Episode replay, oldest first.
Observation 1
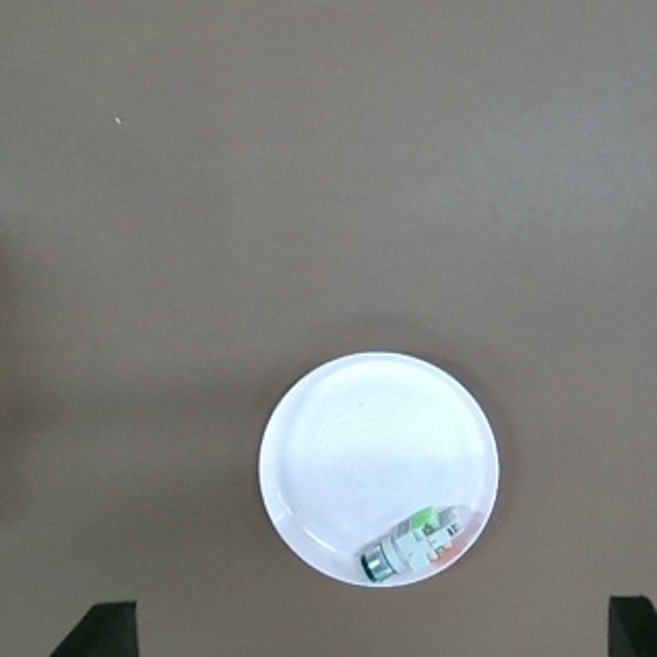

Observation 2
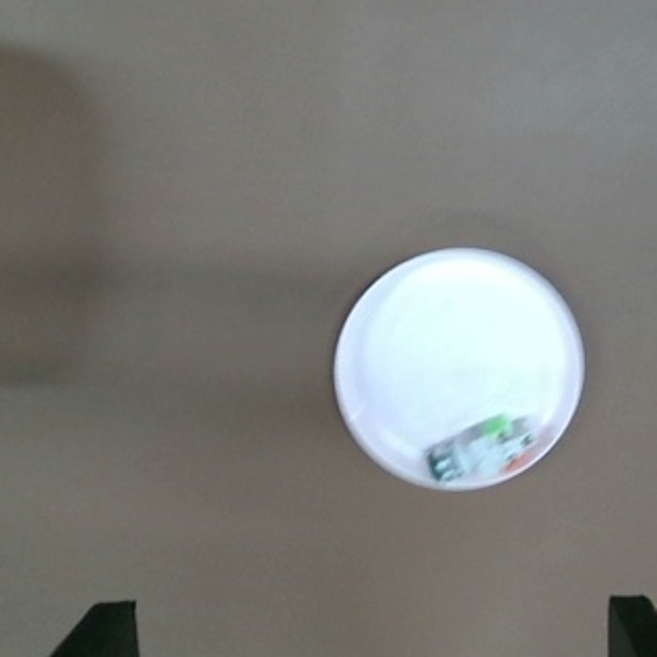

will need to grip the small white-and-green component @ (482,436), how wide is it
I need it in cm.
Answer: 4.1
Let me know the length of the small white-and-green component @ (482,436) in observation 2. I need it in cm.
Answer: 8.5
